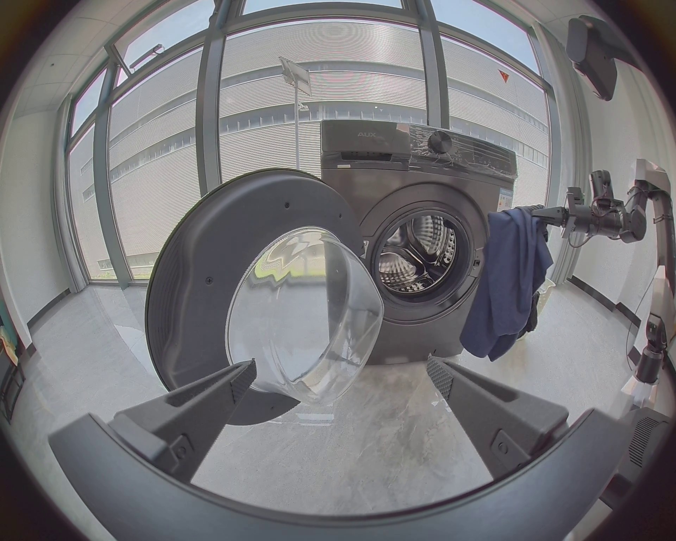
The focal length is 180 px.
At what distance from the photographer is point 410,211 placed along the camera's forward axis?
446 mm

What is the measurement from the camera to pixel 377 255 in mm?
500

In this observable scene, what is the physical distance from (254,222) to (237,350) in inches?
6.11

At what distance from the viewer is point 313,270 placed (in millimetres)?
268

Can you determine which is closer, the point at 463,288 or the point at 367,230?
the point at 367,230

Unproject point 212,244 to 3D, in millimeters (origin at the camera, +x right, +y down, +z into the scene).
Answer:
(-120, -24, 155)

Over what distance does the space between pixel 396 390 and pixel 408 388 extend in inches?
1.88

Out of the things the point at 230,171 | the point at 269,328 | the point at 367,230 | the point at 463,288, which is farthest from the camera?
the point at 230,171

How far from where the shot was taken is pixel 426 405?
520 mm

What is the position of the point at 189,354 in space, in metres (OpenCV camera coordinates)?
(-0.154, 0.088, 0.147)

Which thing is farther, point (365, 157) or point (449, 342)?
point (449, 342)

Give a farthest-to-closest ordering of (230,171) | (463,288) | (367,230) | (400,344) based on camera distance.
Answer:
(230,171) → (400,344) → (463,288) → (367,230)

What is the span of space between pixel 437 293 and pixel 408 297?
0.10 m

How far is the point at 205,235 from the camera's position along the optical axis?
0.485ft

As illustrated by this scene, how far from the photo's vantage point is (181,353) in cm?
14.0

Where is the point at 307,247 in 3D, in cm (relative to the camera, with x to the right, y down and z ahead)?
(-4.3, -3.2, 25.7)

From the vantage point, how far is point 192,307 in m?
0.15

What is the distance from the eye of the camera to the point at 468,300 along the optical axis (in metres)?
0.56

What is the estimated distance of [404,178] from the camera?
0.41 meters

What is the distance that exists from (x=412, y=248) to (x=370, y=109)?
36.24 inches

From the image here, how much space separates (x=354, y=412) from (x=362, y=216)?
0.63m

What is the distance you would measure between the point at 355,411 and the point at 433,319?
0.42m

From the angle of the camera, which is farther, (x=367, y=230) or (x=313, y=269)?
(x=367, y=230)
